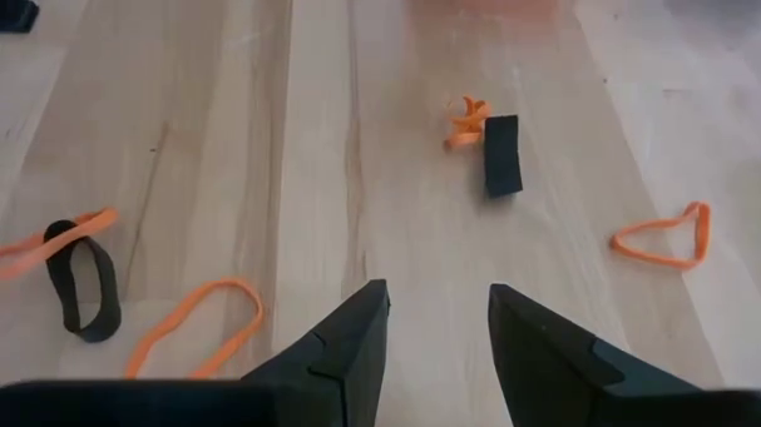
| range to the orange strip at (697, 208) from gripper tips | 9.4 inches. |
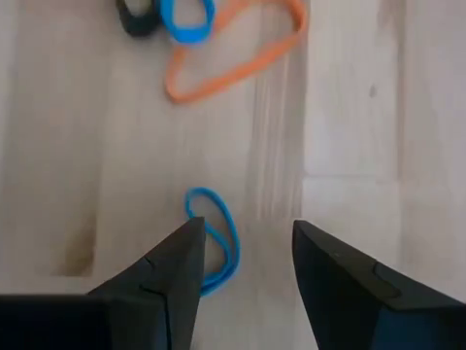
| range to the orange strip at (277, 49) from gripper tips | 3.6 inches. |
